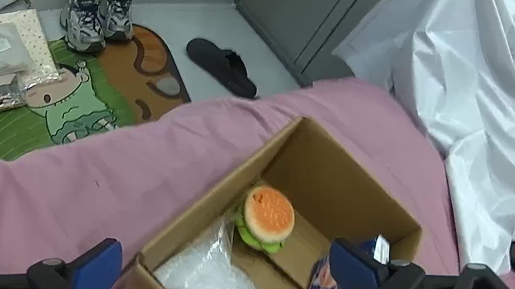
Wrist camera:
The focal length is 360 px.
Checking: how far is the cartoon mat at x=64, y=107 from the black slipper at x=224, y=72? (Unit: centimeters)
roughly 52.4 centimeters
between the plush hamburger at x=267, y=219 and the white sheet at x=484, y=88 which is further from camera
the white sheet
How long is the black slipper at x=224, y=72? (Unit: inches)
roughly 11.3 inches
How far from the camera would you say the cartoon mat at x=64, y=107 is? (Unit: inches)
roughly 33.2 inches
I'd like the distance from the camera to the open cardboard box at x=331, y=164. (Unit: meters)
roughly 0.308 meters
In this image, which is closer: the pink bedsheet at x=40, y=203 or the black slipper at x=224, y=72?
the pink bedsheet
